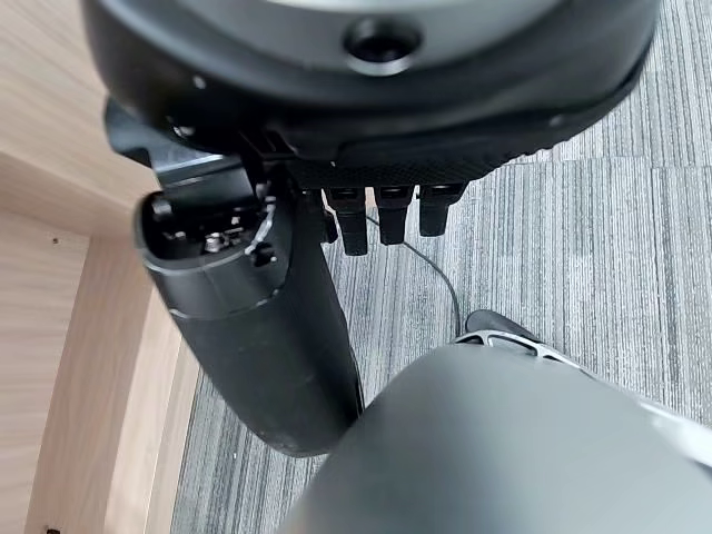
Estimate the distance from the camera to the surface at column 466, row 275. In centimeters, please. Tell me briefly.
I'd estimate 59.3 centimetres.
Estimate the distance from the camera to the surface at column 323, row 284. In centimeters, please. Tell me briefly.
I'd estimate 7.2 centimetres.
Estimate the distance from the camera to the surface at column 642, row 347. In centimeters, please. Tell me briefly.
I'd estimate 50.0 centimetres.
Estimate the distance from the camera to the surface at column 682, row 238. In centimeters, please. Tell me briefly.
I'd estimate 51.1 centimetres.
